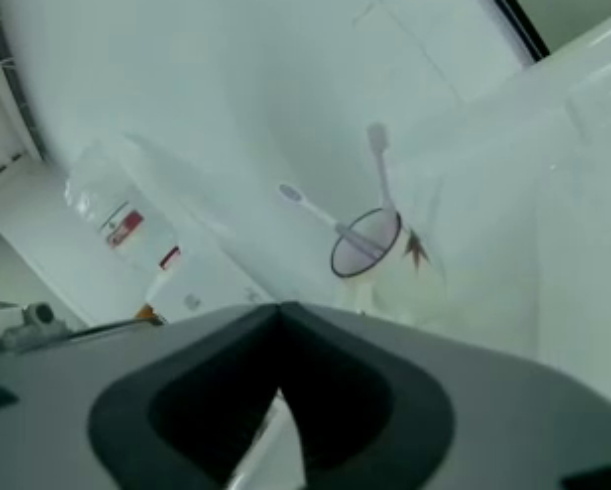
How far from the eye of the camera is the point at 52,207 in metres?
2.930

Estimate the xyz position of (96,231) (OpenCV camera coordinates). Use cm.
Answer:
(-83.3, -1.3, 105.9)

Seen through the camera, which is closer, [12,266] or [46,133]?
[46,133]

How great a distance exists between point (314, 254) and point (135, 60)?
0.800m

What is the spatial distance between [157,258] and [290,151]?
797 millimetres

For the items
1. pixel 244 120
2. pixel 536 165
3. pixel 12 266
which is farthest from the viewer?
pixel 12 266

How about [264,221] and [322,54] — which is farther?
[264,221]

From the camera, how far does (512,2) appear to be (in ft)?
1.050

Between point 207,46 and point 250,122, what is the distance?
0.194 m

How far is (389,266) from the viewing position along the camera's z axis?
243 millimetres

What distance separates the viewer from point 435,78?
1.191ft

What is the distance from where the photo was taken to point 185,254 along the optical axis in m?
1.179

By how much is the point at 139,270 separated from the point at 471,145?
1.232 meters

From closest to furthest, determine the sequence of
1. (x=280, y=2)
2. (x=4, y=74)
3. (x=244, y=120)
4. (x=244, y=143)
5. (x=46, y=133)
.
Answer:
(x=280, y=2) < (x=244, y=120) < (x=244, y=143) < (x=4, y=74) < (x=46, y=133)

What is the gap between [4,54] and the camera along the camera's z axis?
1236 millimetres

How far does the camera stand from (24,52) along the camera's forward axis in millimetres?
1107

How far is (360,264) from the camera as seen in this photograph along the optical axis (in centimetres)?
27.3

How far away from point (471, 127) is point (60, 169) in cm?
422.6

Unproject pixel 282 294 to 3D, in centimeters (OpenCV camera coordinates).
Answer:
(-10.6, 23.8, 147.3)

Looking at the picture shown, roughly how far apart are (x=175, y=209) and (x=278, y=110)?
0.862m

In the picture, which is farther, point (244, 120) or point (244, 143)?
point (244, 143)

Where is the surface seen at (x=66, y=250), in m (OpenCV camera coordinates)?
(-2.797, 0.235, 3.014)

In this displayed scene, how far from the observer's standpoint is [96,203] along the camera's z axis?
39.92 inches
